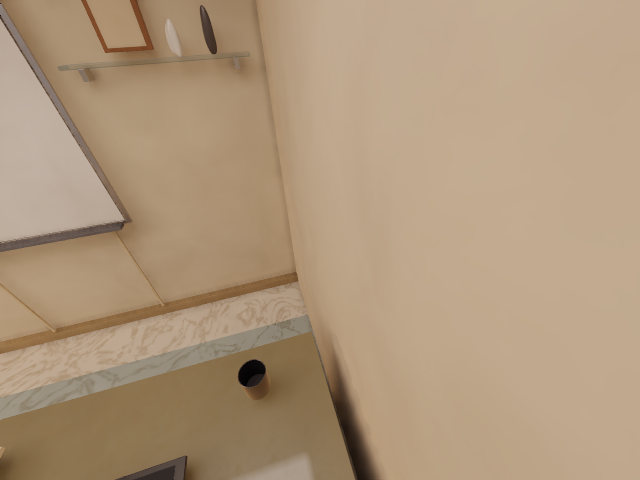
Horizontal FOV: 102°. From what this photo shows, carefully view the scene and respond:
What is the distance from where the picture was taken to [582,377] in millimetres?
171

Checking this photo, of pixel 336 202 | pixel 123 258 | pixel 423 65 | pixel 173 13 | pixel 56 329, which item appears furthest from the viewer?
pixel 56 329

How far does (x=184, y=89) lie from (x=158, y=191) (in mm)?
639

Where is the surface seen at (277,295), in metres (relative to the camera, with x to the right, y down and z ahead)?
(-0.375, 0.490, 2.303)

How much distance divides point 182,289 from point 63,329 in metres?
0.919

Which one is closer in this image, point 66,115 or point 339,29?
point 339,29

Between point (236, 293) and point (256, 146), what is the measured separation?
1.284 meters

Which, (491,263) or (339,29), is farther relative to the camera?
(339,29)

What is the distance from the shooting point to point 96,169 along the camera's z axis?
55.67 inches

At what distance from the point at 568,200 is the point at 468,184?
7.9 centimetres

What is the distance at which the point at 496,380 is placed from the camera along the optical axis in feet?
0.810

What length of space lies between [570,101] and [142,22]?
1.614 m

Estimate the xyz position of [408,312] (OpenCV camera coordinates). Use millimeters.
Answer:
(133, 109, 394)

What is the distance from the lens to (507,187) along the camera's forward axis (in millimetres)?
195

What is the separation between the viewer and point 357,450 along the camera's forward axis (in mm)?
1148

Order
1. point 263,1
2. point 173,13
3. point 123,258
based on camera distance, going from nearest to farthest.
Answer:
point 263,1
point 173,13
point 123,258

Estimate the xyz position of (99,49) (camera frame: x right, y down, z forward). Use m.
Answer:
(-1.024, -0.885, 1.212)

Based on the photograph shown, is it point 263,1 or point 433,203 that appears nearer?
point 433,203

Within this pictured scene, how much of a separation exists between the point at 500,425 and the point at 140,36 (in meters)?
1.722

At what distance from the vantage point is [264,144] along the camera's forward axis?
1.666 m

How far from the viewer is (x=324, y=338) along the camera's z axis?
1443mm

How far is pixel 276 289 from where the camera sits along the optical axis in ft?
7.738

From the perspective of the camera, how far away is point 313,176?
0.839m
